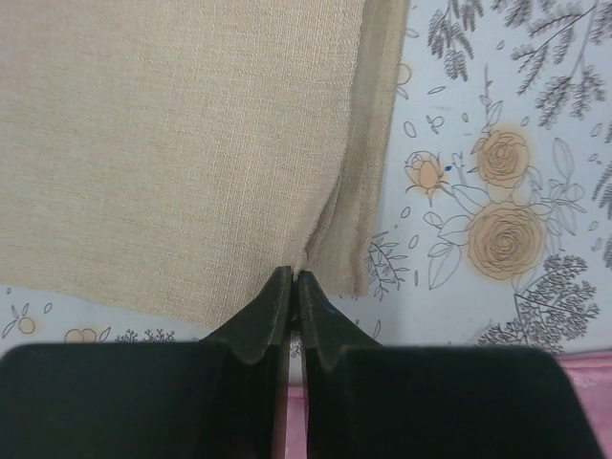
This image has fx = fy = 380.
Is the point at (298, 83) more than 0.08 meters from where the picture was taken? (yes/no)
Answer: yes
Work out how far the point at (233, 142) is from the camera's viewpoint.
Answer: about 0.170 meters
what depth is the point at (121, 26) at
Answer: about 0.164 meters
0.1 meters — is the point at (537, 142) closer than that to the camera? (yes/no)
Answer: no
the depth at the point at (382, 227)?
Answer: about 0.185 meters
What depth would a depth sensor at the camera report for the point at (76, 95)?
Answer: about 0.171 meters
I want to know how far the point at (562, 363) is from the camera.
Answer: about 0.192 meters
